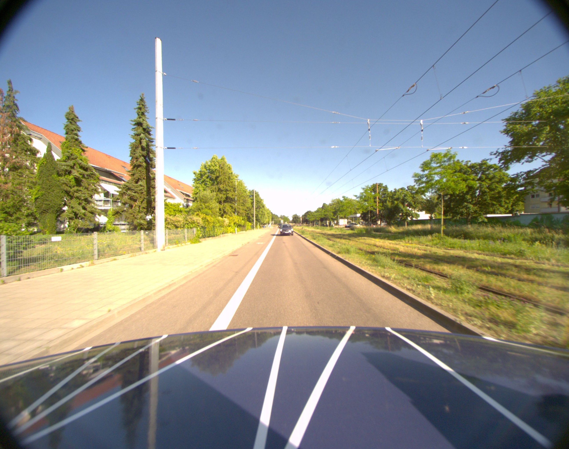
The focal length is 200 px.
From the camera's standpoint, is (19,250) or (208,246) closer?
(19,250)

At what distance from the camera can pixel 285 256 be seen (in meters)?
10.7

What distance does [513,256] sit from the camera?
27.0 ft

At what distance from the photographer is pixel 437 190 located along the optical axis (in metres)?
13.8

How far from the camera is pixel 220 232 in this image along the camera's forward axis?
23.7 meters

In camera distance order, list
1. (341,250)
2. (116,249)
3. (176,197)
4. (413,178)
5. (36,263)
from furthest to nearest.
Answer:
(176,197), (413,178), (341,250), (116,249), (36,263)

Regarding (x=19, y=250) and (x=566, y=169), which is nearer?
(x=19, y=250)

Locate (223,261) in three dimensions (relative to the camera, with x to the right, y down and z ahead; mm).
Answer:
(-3103, 1699, 9923)

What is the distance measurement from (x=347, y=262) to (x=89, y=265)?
9.66 metres

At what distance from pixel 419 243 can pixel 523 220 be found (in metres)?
21.7

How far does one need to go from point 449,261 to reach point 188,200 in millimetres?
43811

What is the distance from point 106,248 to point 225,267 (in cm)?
648

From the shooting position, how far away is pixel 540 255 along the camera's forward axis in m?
8.11

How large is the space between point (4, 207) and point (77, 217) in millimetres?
3384

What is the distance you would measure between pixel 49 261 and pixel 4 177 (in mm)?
14431

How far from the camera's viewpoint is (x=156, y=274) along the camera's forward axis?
6.74 m

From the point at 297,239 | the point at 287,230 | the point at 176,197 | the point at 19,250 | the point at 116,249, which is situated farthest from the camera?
the point at 176,197

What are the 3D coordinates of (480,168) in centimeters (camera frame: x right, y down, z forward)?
(2646, -785, 2715)

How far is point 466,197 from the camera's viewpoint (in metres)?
25.8

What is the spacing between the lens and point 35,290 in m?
5.01

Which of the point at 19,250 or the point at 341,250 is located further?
the point at 341,250

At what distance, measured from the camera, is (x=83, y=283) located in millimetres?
5646

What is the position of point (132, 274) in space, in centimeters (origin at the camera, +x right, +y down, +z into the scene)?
(-514, 159, 671)
